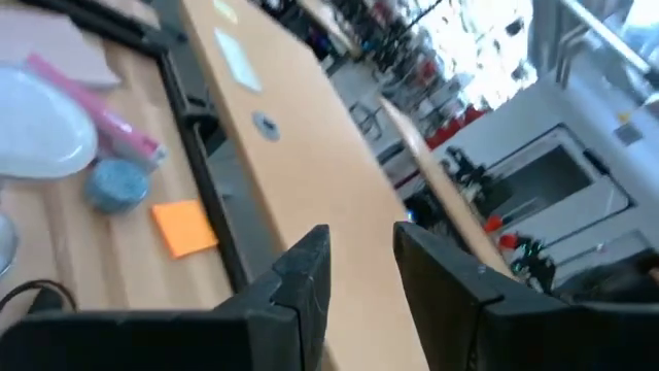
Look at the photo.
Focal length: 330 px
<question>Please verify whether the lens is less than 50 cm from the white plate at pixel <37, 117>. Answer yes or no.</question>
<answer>Yes</answer>
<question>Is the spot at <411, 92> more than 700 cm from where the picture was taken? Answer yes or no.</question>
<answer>No</answer>
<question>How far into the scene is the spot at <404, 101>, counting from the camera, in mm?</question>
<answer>It's about 3691 mm away.</answer>
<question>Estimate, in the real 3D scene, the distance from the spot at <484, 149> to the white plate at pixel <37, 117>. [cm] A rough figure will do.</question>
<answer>Around 379 cm.</answer>
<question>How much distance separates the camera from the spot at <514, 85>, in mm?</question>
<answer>Roughly 3553 mm from the viewpoint.</answer>
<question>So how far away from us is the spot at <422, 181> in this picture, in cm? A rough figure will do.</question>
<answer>Looks like 218 cm.</answer>
